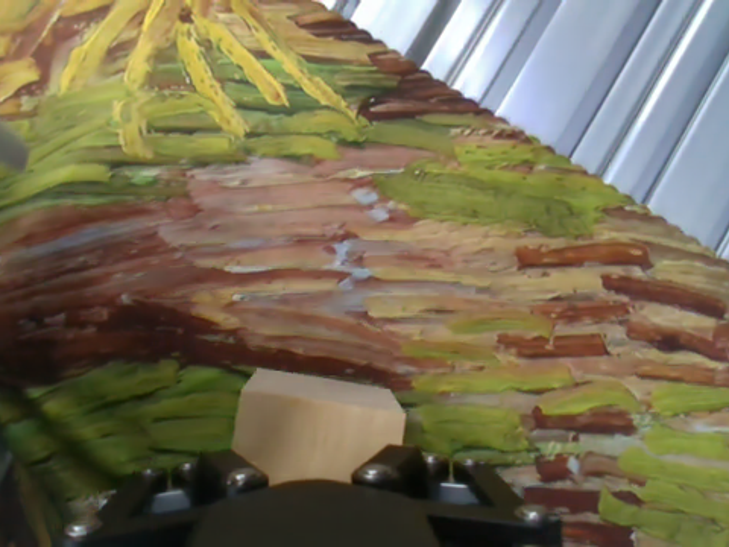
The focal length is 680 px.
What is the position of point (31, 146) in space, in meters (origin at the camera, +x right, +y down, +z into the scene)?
(-0.152, -0.058, 0.306)

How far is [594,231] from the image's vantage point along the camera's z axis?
314 mm

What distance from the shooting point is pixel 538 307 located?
12.24 inches

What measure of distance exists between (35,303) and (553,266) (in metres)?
0.230

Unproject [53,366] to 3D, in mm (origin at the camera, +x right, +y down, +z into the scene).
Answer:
(-136, 41, 295)

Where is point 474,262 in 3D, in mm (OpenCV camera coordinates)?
(49, -5, 311)

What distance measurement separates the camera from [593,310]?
311 mm

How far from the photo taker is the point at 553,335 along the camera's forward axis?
31.0cm

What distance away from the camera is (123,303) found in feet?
0.986

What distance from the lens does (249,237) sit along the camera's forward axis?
1.005 feet

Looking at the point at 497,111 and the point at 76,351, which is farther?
the point at 497,111

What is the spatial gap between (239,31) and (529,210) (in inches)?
6.11

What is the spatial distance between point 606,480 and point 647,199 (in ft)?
0.412

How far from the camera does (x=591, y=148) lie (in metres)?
0.320

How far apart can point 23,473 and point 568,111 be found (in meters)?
0.292

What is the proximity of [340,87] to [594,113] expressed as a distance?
0.116 meters

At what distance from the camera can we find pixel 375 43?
1.025 feet

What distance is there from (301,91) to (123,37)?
0.281 feet

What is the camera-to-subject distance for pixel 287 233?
0.307m
